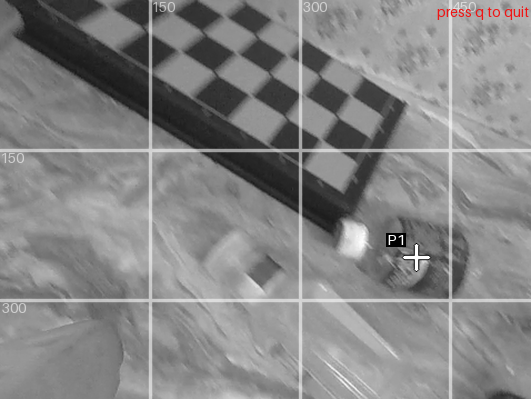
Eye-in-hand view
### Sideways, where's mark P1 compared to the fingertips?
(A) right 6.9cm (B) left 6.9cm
(A)

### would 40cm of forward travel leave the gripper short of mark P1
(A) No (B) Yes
(A)

